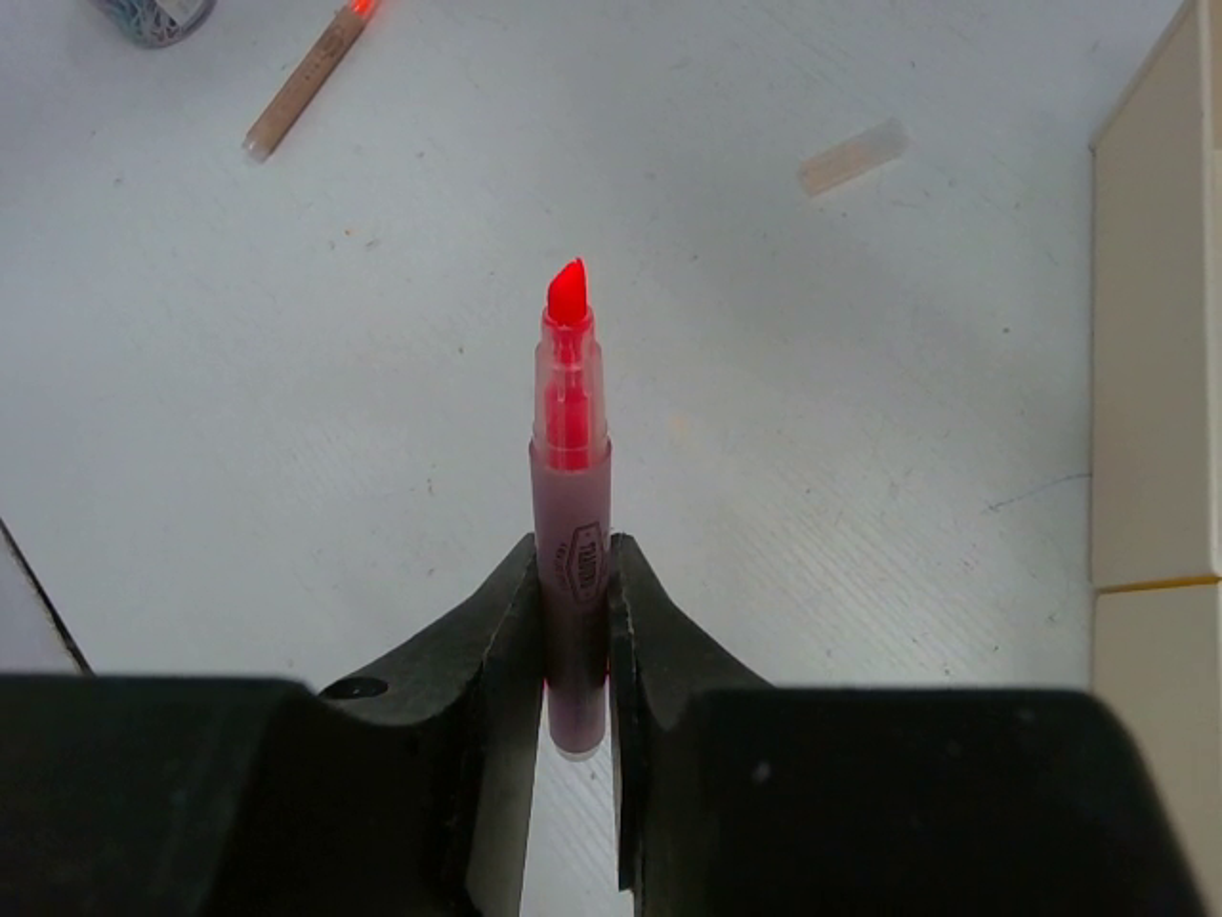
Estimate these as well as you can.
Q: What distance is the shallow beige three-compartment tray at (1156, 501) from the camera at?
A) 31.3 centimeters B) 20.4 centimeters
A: B
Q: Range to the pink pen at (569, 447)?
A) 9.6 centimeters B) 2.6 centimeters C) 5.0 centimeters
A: A
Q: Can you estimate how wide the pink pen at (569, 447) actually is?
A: 1.0 centimeters
